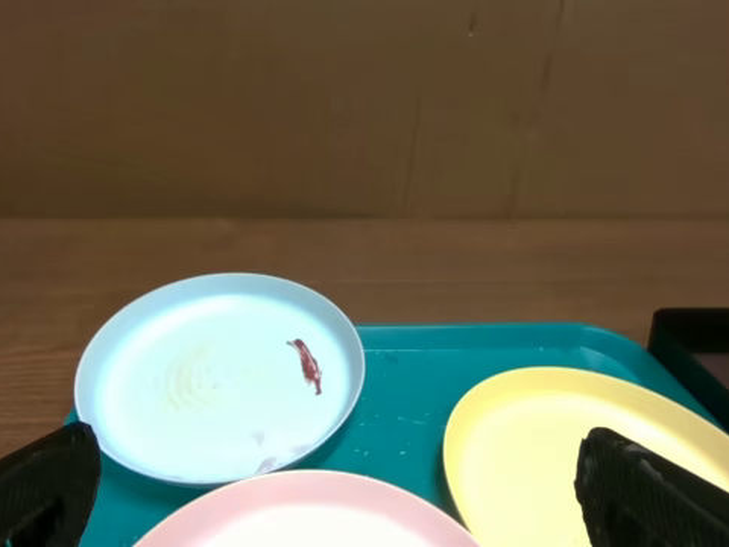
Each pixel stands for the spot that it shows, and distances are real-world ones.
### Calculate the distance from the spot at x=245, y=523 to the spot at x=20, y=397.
19.1 cm.

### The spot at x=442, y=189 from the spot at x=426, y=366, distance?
31.4 cm.

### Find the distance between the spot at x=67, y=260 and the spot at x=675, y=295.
60.9 cm.

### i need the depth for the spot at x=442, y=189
62.8 cm.

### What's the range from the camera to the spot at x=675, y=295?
50.4 cm.

